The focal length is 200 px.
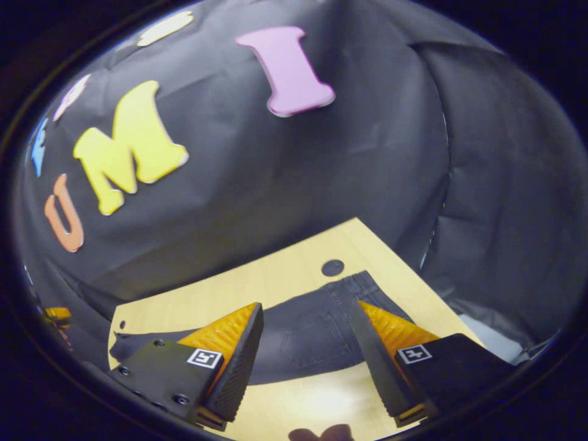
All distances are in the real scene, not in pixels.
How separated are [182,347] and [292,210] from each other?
1.568ft

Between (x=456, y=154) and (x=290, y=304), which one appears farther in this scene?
(x=456, y=154)

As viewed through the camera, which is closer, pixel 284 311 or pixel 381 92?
pixel 284 311

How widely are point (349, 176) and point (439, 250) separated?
0.59 m

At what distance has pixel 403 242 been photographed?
0.65 metres

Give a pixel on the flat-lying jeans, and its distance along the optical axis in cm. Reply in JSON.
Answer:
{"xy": [309, 334], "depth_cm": 27.1}

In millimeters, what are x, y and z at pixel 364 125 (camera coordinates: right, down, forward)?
(182, -284, 440)

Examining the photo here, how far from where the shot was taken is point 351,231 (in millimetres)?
534

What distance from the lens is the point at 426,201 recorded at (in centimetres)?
55.8

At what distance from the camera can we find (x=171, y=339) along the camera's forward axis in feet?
1.09

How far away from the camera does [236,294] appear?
472 millimetres

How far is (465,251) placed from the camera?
0.58 meters

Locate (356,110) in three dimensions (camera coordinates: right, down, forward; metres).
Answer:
(0.156, -0.323, 0.415)

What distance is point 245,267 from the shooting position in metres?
0.56

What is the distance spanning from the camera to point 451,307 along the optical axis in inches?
28.70

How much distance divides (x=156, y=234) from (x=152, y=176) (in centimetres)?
19.2

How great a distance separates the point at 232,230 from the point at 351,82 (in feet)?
1.81

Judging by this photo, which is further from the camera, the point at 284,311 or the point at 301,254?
the point at 301,254
